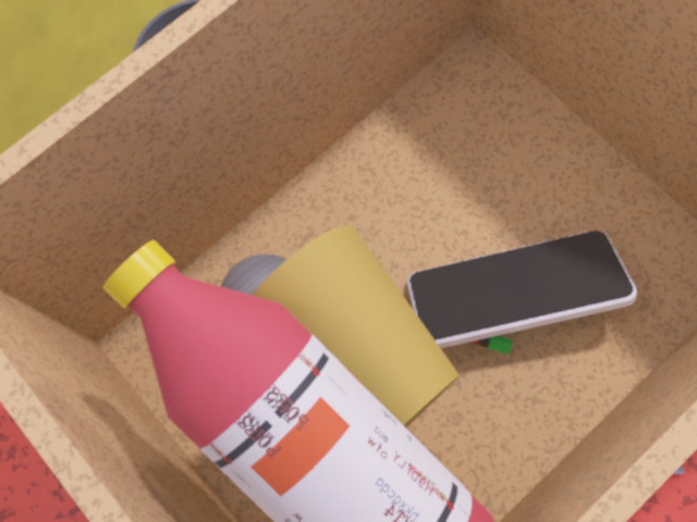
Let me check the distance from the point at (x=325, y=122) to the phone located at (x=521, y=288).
17.9 centimetres
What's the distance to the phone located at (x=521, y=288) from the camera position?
52.4 centimetres
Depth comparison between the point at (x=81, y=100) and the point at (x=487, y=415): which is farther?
the point at (x=487, y=415)
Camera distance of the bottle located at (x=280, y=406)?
31.8 centimetres
